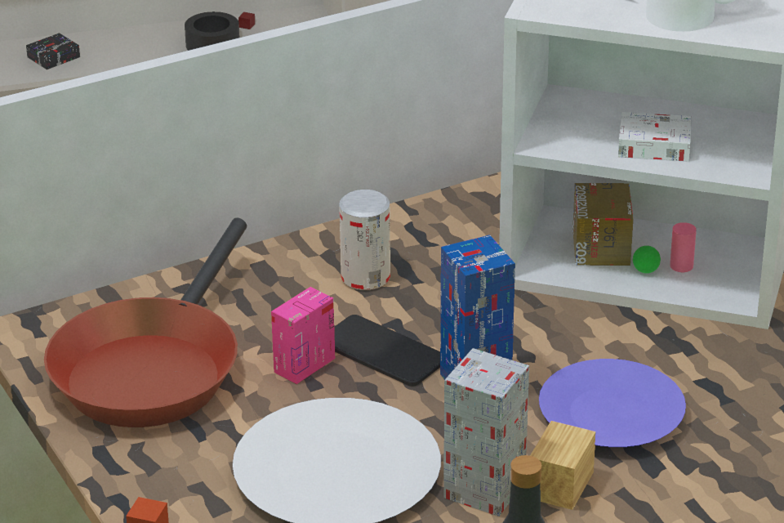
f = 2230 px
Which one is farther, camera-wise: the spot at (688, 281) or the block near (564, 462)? The spot at (688, 281)
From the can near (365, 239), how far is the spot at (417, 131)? 0.30 meters
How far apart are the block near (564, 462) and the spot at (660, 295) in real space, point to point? 0.44 meters
